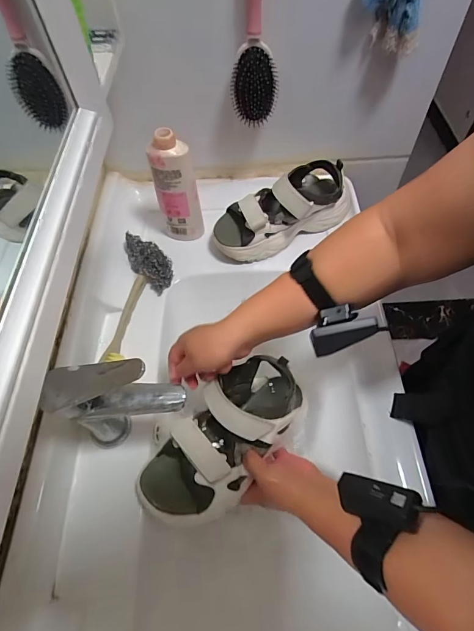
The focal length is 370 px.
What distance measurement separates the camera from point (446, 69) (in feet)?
1.822

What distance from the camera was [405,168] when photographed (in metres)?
0.709

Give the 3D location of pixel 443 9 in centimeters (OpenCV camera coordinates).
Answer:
(28.8, -42.9, 48.2)

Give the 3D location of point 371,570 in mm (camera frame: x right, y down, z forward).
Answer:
(122, 228, 349)

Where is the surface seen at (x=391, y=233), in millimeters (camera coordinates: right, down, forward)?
(149, -80, 349)

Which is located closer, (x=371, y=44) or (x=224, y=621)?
(x=224, y=621)

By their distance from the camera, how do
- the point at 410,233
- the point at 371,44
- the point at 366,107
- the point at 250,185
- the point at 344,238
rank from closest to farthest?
1. the point at 410,233
2. the point at 344,238
3. the point at 371,44
4. the point at 366,107
5. the point at 250,185

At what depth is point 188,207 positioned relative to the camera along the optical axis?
60.3 centimetres

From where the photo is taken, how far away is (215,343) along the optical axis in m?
0.436

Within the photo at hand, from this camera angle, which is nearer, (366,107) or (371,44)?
(371,44)

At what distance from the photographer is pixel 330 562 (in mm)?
487

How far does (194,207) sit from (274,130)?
0.645 ft

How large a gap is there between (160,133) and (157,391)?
0.348 m

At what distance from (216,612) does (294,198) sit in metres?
0.543

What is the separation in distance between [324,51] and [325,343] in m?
0.433

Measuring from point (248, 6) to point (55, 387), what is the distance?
1.662 ft

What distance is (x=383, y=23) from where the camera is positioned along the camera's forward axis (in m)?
0.474

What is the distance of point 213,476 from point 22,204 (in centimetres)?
48.5

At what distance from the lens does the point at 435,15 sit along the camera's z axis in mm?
487

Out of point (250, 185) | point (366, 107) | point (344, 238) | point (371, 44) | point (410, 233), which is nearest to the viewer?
point (410, 233)

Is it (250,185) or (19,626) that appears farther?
(250,185)

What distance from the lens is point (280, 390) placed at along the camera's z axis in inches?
21.35

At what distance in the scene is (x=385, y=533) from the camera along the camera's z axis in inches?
13.60
